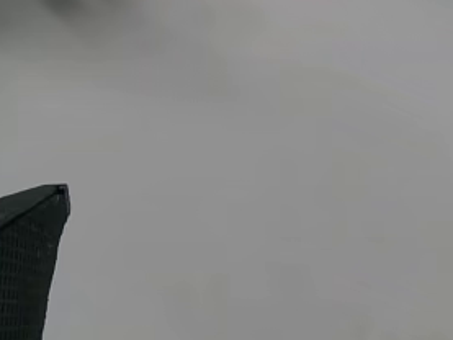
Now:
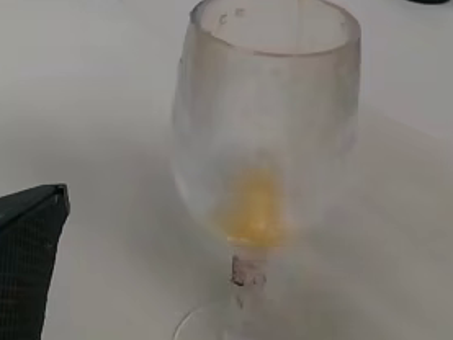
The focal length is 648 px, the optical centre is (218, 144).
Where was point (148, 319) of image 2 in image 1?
[439, 198]
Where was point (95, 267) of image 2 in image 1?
[333, 136]
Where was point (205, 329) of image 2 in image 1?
out of view
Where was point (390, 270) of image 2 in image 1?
out of view
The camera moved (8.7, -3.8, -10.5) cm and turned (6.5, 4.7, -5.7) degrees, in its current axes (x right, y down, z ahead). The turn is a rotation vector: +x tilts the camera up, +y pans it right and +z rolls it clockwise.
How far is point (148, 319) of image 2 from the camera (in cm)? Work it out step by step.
Match in image 1: (439, 198)
Lens distortion: small
Without the rotation = (439, 198) rotated by (-6.5, -4.7, 5.7) degrees = (375, 290)
Shift in x = 375 - 148 = 227 px
Pixels from centre = 375 - 218 = 157 px
Depth = (focal length × move right - pixels from centre × move ahead) / shift = (648 × 8.7 - 157 × (-10.5)) / 227 = (5637.6 - (-1648.5)) / 227 = 7286.1 / 227 = 32.1 cm
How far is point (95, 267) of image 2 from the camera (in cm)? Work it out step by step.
Match in image 1: (333, 136)
Lens distortion: small
Without the rotation = (333, 136) rotated by (-6.5, -4.7, 5.7) degrees = (276, 218)
Shift in x = 276 - 95 = 181 px
Pixels from centre = 276 - 218 = 58 px
Depth = (focal length × move right - pixels from centre × move ahead) / shift = (648 × 8.7 - 58 × (-10.5)) / 181 = (5637.6 - (-609)) / 181 = 6246.6 / 181 = 34.5 cm
